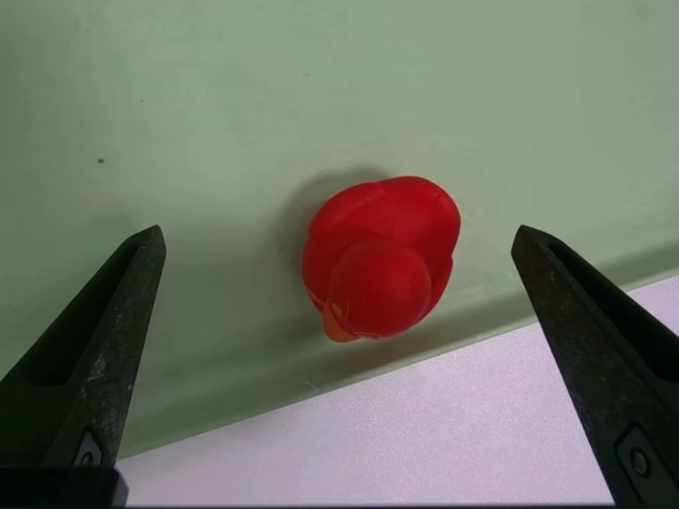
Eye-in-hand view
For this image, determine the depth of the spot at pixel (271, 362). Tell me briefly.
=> Along the camera's viewing axis, the spot at pixel (271, 362) is 15.5cm out.
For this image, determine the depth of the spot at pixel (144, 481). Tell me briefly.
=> Along the camera's viewing axis, the spot at pixel (144, 481) is 14.9cm out.
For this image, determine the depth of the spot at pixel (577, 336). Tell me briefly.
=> Along the camera's viewing axis, the spot at pixel (577, 336) is 9.7cm out.
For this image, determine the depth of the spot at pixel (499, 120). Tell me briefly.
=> Along the camera's viewing axis, the spot at pixel (499, 120) is 16.7cm out.
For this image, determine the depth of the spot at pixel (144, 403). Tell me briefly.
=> Along the camera's viewing axis, the spot at pixel (144, 403) is 14.6cm out.
